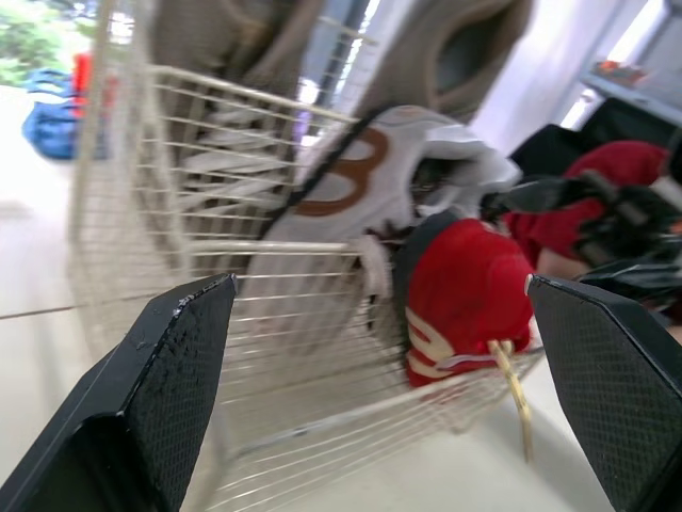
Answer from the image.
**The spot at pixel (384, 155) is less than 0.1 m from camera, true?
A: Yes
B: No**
B: No

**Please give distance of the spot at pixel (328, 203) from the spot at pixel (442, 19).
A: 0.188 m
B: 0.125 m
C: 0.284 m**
B: 0.125 m

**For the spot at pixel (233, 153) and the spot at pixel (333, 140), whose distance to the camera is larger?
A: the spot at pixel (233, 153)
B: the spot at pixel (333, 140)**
B: the spot at pixel (333, 140)

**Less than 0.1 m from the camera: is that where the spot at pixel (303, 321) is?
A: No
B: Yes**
A: No

